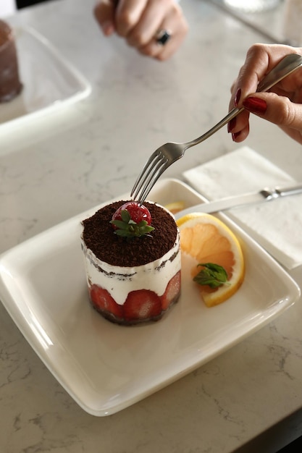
<question>Quick check: how far is the chocolate crumb topping at 132,246 from the orange slice at 212,251? Reply in plain English.</question>
<answer>The estimated distance from the orange slice at 212,251 to the chocolate crumb topping at 132,246 is 3.5 inches.</answer>
<question>Are the camera and the dessert cake at 132,262 separated by more than 30 inches?</question>
<answer>No.</answer>
<question>In terms of distance to the camera, which is greater: the point at 172,132 or the sliced strawberry in cake at 172,291? Reply in plain English.</question>
<answer>Seen from the camera, of the point at 172,132 and the sliced strawberry in cake at 172,291 the further one is the point at 172,132.</answer>
<question>Measure how far the dessert cake at 132,262 and the point at 30,255 are from each other. Reply in plain English.</question>
<answer>distance from the dessert cake at 132,262 to the point at 30,255 is roughly 4.3 inches</answer>
<question>Say which is more distant from the camera: the whipped cream layer at 132,274 or the point at 257,210. Reply in plain English.</question>
<answer>Measured from the camera, the farther of the whipped cream layer at 132,274 and the point at 257,210 is the point at 257,210.</answer>
<question>I want to know how far the orange slice at 212,251 is from the camera. Reply in plain English.</question>
<answer>The orange slice at 212,251 lies at roughly 26.7 inches from the camera.</answer>
<question>What is the direct line distance between the whipped cream layer at 132,274 and the sliced strawberry in cake at 172,291? Reply in plain English.</question>
<answer>The vector from the whipped cream layer at 132,274 to the sliced strawberry in cake at 172,291 has a length of 1.8 inches.</answer>
